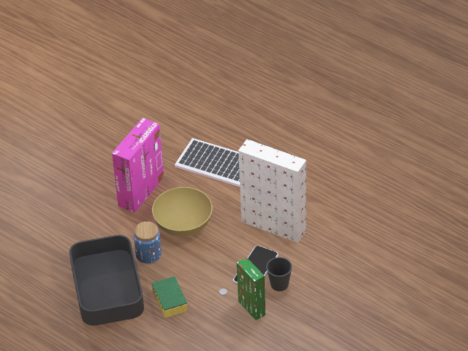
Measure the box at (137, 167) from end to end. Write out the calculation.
True span ≈ 25.3 cm
Edge pixels: (134, 126), (141, 204)
Span in pixels = √((141 - 134)² + (204 - 126)²) = 78 px
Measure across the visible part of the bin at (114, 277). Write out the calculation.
True span ≈ 18.6 cm
Edge pixels: (75, 286), (137, 273)
Span in pixels = √((137 - 75)² + (286 - 273)²) = 63 px
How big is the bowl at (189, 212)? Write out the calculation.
True span ≈ 18.0 cm
Edge pixels: (152, 212), (211, 212)
Span in pixels = 211 - 152 = 59 px
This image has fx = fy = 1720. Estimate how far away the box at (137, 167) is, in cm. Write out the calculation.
Depth = focal length × true span / span in pixels = 1720 × 25.3 / 78 = 557.9 cm
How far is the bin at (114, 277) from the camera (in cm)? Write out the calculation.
Depth = focal length × true span / span in pixels = 1720 × 18.6 / 63 = 507.8 cm
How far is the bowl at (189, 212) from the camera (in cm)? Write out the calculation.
Depth = focal length × true span / span in pixels = 1720 × 18.0 / 59 = 524.7 cm
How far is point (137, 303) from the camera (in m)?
4.954
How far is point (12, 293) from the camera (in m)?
5.072
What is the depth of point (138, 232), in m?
5.075
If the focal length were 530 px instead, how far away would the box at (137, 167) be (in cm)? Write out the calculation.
Depth = focal length × true span / span in pixels = 530 × 25.3 / 78 = 171.9 cm
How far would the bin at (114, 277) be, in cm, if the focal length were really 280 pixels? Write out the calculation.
Depth = focal length × true span / span in pixels = 280 × 18.6 / 63 = 82.7 cm
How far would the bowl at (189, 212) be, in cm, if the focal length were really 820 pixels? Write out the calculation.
Depth = focal length × true span / span in pixels = 820 × 18.0 / 59 = 250.2 cm
